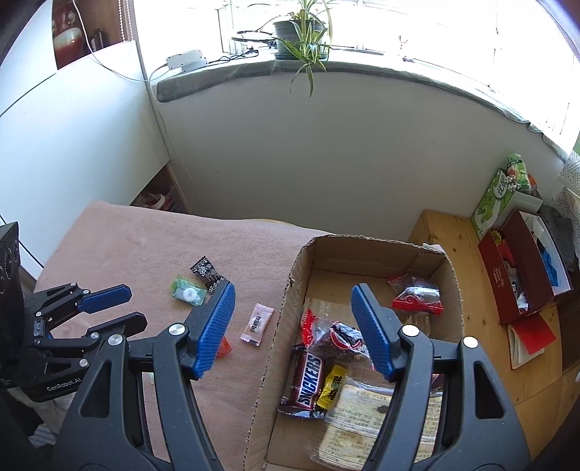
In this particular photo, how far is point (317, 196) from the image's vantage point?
2.485 ft

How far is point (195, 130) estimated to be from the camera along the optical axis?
64.5 centimetres

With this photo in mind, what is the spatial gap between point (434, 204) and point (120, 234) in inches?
35.29

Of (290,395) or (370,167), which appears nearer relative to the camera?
(290,395)

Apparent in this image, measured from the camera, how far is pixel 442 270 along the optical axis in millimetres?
212

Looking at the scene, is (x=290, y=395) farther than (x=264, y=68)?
No

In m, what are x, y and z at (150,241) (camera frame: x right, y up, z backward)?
(-0.240, -0.023, -0.326)

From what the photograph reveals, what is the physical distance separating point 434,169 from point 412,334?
673 mm

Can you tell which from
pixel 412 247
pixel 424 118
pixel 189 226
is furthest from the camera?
pixel 424 118

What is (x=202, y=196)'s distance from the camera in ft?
2.900

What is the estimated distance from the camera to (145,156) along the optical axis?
643mm

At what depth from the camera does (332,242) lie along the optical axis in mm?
239

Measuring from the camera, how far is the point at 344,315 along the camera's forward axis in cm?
23.1

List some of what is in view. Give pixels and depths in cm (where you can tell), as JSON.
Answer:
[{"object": "cracker pack", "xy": [377, 420]}, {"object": "green tissue box", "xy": [497, 202]}, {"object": "potted plant", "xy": [300, 28]}, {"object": "red box", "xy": [522, 268]}, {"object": "wooden bench", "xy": [504, 365]}, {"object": "cardboard box", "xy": [286, 300], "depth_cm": 19.0}]

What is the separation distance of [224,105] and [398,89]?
19.05 inches

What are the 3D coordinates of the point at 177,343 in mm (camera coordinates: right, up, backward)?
(-41, -42, -66)

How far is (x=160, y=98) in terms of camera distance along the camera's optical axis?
56.1 centimetres

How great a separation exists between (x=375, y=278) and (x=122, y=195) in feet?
2.457
